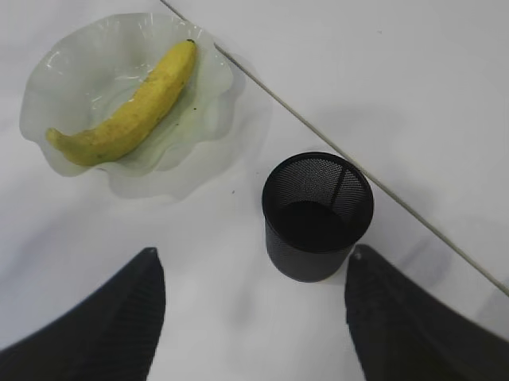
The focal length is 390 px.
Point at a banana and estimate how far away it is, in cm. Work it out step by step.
Position in the image: (128, 111)
Opposite edges: (64, 156), (192, 72)
Size in the image = √((192 − 64)² + (156 − 72)²) = 153 px
Actual size ≈ 16.9 cm
Depth = focal length × actual size / size in the image = 390 × 16.9 / 153 = 43.1 cm
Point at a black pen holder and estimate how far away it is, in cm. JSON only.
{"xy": [318, 215], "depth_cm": 38.8}
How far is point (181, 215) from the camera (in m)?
0.404
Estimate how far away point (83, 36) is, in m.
0.458
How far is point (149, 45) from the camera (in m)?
0.476
